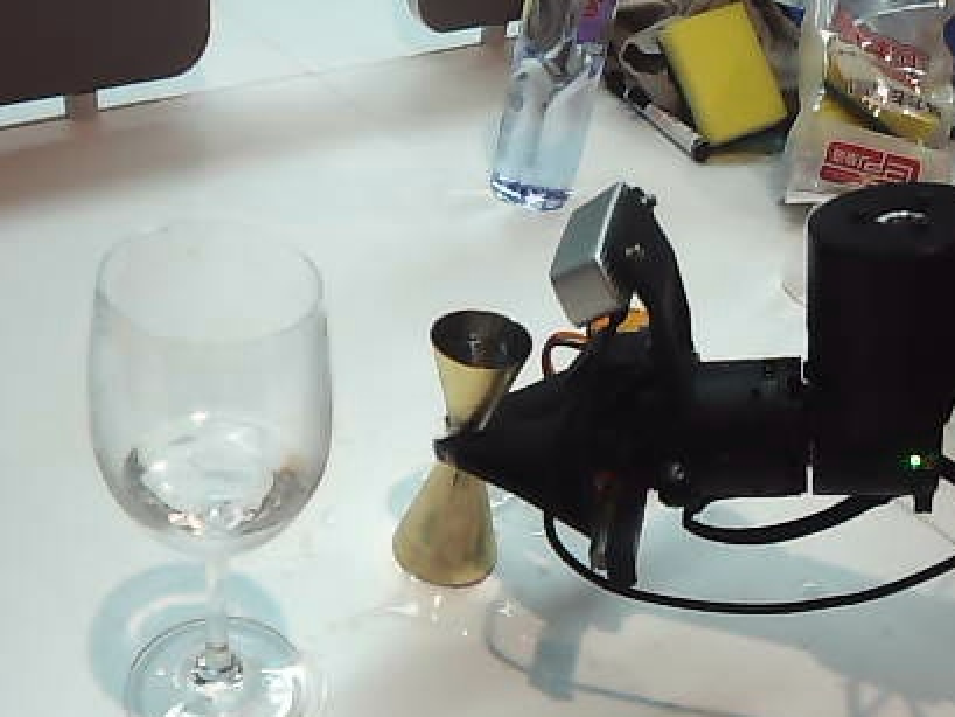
The longest measurement of the yellow sponge is around 103 millimeters.
The breadth of the yellow sponge is about 71 millimeters.
The camera is separated from the yellow sponge by 866 millimeters.
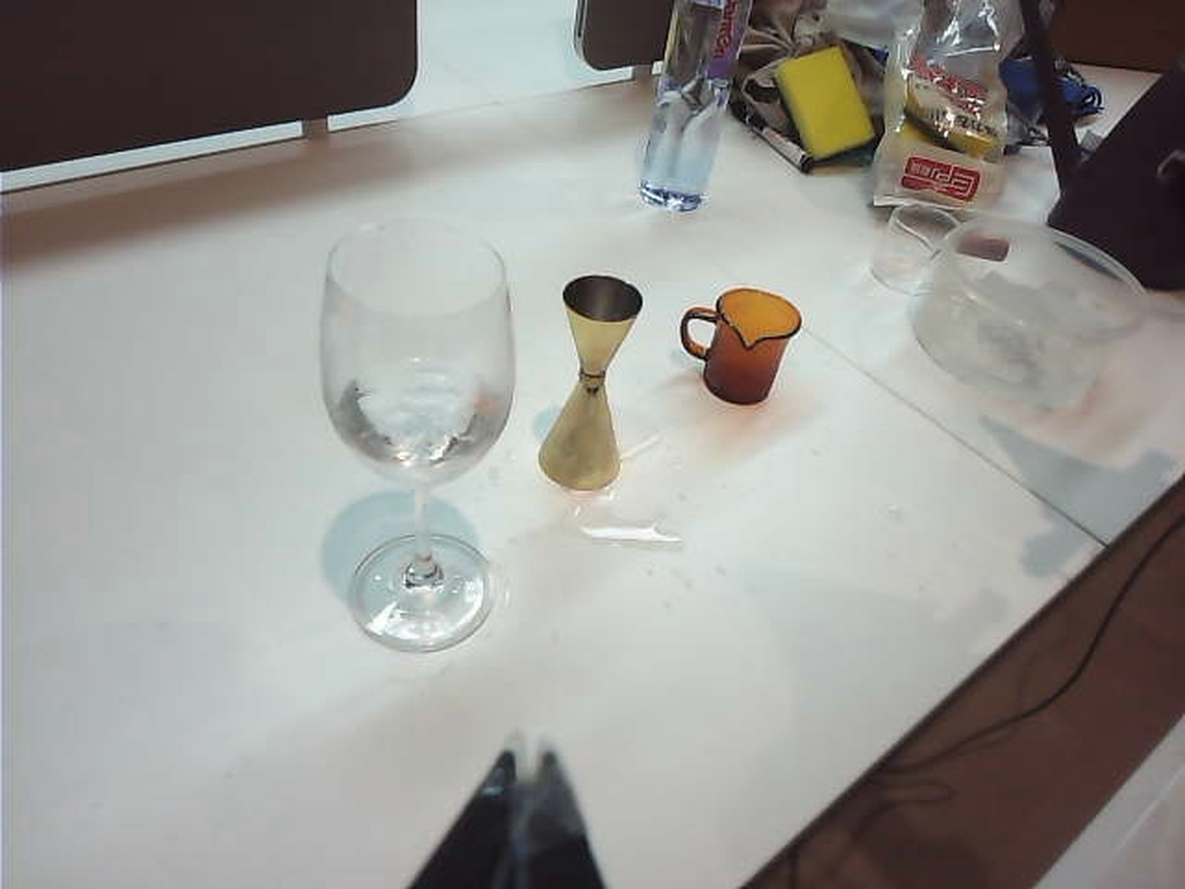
The camera is separated from the yellow sponge by 866 millimeters.
